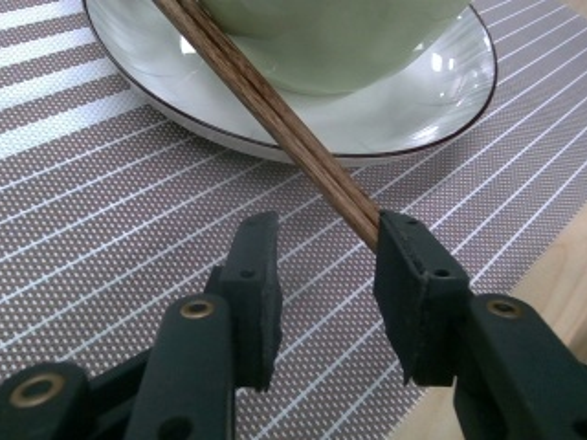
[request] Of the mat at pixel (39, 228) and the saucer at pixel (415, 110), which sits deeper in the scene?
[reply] The saucer.
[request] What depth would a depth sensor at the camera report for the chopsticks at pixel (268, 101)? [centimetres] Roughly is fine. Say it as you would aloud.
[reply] Twelve centimetres.
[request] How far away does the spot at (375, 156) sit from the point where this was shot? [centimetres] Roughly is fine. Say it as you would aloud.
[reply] Thirteen centimetres.
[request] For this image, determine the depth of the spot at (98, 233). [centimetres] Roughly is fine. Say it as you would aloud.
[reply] Thirteen centimetres.
